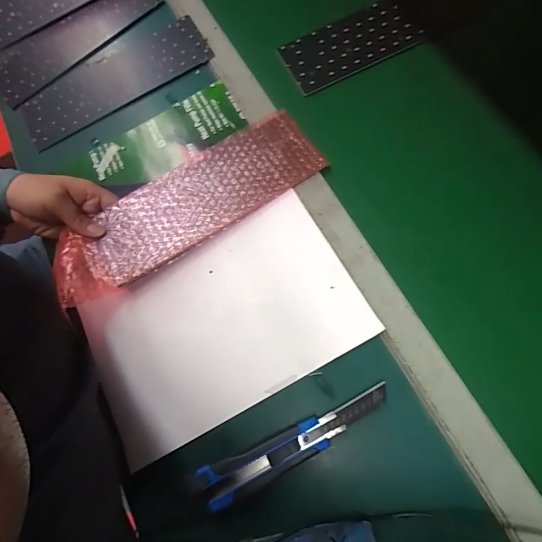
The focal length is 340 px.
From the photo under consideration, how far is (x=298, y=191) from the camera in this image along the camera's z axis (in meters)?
0.401

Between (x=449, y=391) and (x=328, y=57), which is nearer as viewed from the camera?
(x=449, y=391)

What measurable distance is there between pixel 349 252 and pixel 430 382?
153 mm

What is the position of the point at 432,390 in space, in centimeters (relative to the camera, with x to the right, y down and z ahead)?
(15.6, 11.5, 32.5)

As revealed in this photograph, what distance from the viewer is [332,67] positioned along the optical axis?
0.457m

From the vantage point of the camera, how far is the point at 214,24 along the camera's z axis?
501 mm

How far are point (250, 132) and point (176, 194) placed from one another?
0.122 meters

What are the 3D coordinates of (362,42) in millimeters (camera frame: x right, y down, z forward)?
(126, -313, 462)

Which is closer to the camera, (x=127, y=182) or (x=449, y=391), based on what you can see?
(x=449, y=391)

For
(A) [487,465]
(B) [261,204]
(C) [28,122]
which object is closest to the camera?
(A) [487,465]

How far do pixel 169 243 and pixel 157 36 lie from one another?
34.2 cm

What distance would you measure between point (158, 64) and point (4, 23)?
0.957ft

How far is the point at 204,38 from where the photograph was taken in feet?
1.619

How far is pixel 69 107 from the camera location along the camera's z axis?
0.487 meters

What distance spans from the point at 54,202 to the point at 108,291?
11.4 cm

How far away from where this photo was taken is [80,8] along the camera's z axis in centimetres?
54.6

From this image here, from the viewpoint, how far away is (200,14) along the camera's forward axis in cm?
52.1

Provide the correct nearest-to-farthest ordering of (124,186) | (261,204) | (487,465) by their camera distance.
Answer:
(487,465), (261,204), (124,186)

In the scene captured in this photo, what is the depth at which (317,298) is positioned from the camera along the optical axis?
36.8 centimetres

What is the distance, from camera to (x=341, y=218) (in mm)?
388

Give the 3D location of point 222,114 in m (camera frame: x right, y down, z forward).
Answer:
(-0.064, -0.208, 0.447)

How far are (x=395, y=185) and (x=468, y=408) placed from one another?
0.316 metres

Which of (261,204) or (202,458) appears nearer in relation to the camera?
(202,458)
